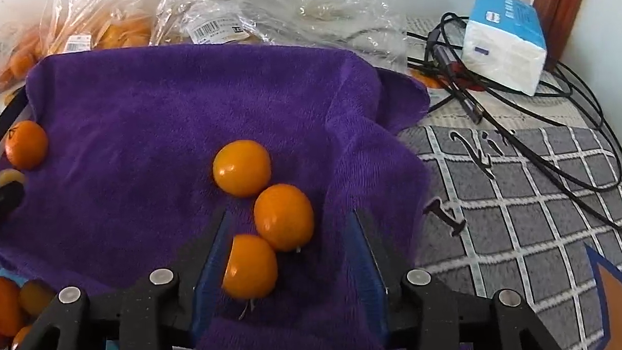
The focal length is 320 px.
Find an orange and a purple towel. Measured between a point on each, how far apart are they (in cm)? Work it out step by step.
Orange: pixel (284, 218), depth ≈ 15.3 cm
Purple towel: pixel (136, 123), depth ≈ 23.8 cm
Gap across the image ≈ 13.3 cm
Depth gap = 23.8 - 15.3 = 8.5 cm
Distance = √(gap across the image² + depth gap²) = √(13.3² + 8.5²) = 15.8 cm
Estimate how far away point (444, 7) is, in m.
0.372
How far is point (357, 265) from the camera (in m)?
0.093
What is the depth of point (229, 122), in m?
0.234
